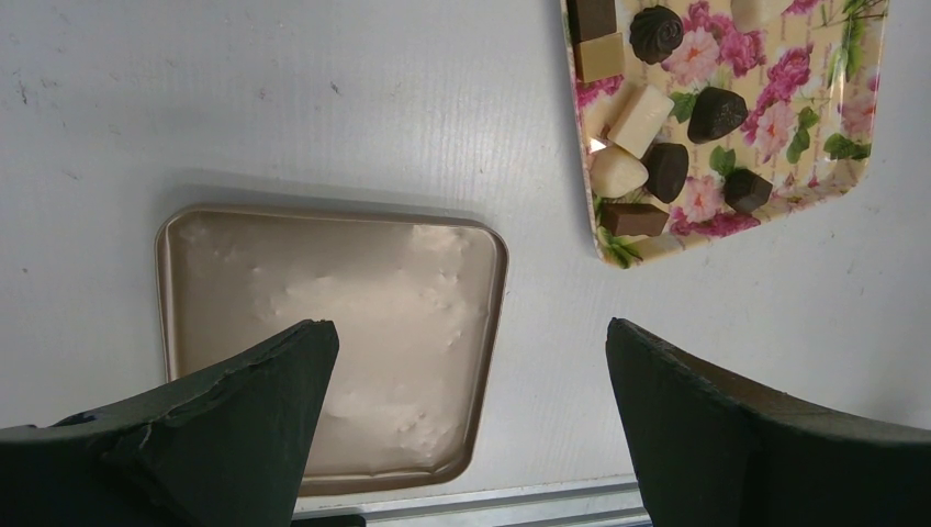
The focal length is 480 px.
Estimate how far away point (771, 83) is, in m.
0.299
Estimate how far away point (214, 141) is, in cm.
23.2
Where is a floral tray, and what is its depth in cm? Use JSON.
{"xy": [799, 66], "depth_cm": 30.0}
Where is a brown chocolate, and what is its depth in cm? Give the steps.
Location: (628, 219)
Edges: (601, 219), (666, 219)
Size in the image = 666 − 601 = 65 px
True size ≈ 4.1 cm
Distance from the camera = focal length × true size / size in the image = 480 × 4.1 / 65 = 30.3 cm
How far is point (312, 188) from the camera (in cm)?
25.3
